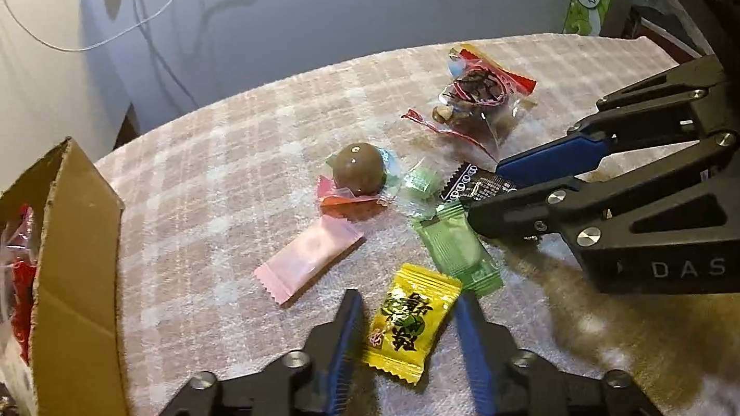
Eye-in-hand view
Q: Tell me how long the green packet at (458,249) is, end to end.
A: 4.0cm.
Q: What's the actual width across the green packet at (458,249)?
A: 2.1cm.
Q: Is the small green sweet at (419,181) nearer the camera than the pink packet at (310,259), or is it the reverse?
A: The pink packet.
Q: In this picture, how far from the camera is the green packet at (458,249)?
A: 12.9cm.
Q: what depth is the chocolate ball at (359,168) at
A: 14.2cm.
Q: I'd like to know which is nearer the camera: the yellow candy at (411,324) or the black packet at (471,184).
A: The yellow candy.
